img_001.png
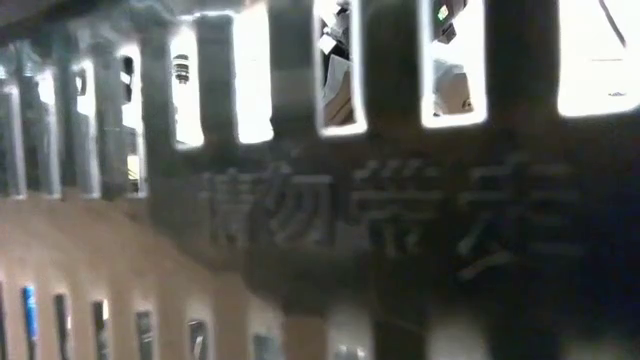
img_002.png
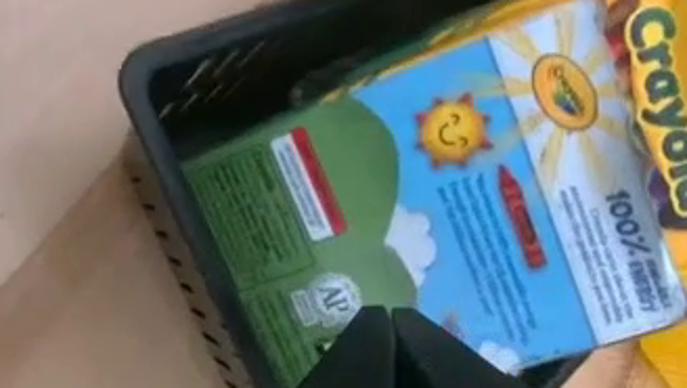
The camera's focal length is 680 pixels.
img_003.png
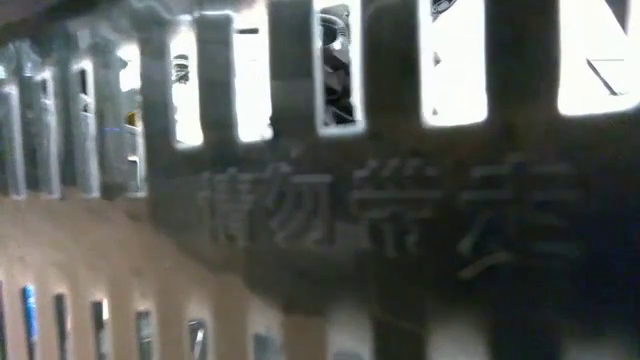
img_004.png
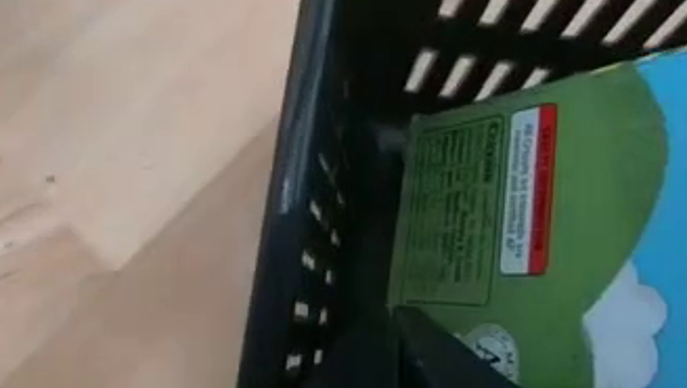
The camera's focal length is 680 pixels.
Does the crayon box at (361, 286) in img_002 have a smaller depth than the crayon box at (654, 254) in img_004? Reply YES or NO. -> NO
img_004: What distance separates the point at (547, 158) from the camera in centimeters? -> 9.2 centimetres
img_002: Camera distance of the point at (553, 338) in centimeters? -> 15.0 centimetres
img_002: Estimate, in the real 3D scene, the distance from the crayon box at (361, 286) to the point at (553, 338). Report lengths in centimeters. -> 4.4 centimetres
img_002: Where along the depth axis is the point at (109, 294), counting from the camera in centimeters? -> 16.2 centimetres
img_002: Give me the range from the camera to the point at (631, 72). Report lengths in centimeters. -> 15.0 centimetres
